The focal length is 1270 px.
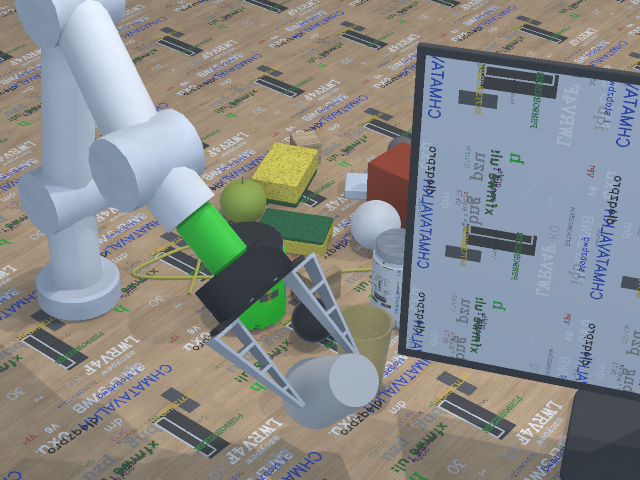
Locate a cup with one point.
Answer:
(331, 388)

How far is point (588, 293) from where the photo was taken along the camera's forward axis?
129.3 centimetres

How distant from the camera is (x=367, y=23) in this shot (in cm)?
227.7

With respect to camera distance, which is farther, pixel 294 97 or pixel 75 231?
pixel 294 97

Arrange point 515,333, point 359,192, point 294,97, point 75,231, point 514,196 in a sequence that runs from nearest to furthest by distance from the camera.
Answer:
point 514,196 → point 515,333 → point 75,231 → point 359,192 → point 294,97

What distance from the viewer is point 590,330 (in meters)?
1.317

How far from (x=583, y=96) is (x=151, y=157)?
0.414m

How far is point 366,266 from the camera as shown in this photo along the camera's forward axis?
5.475ft

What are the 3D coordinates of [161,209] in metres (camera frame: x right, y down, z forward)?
(-0.156, -0.030, 1.249)

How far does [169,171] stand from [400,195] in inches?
20.73

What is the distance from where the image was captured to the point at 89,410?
56.47 inches

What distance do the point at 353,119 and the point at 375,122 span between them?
0.035 meters

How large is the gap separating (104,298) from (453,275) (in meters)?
0.469

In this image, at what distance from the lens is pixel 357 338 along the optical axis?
146.5 cm

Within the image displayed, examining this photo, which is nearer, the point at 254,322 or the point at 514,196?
the point at 514,196

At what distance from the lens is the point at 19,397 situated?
145.0cm

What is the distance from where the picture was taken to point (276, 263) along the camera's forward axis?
1.265 meters

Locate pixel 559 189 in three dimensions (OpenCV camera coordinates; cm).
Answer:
(23.3, -4.9, 123.5)
